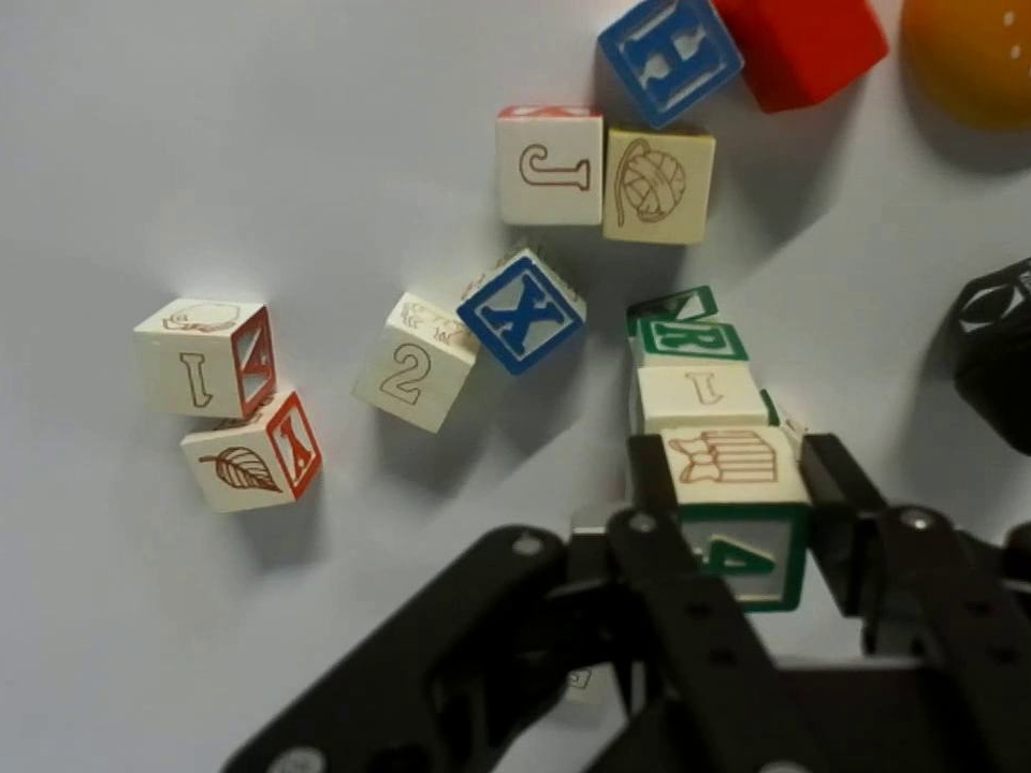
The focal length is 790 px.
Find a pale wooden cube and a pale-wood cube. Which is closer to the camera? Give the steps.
Pale wooden cube: pixel (252, 457), depth: about 26.1 cm
Pale-wood cube: pixel (658, 164), depth: about 22.0 cm
Depths: 22.0 < 26.1
Answer: pale-wood cube
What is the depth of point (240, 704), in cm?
35.4
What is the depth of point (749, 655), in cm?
8.9
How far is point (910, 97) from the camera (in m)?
0.242
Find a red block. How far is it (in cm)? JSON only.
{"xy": [811, 41], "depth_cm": 20.4}
